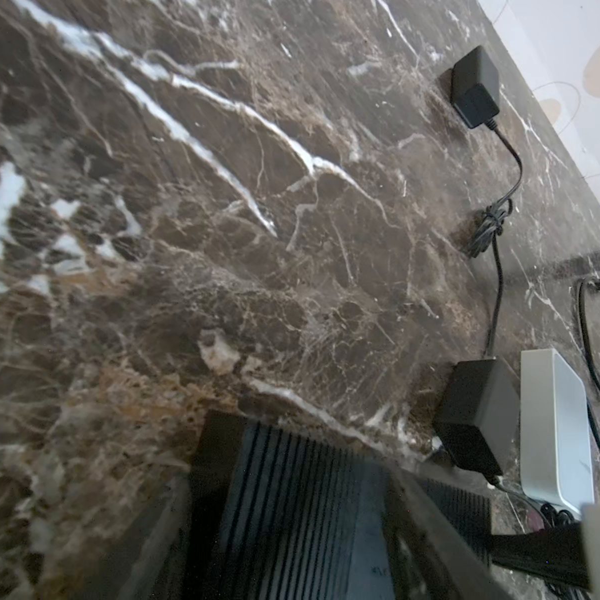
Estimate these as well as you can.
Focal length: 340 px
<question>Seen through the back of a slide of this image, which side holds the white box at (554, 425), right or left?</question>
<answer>left</answer>
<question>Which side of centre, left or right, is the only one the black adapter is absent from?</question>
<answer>left</answer>
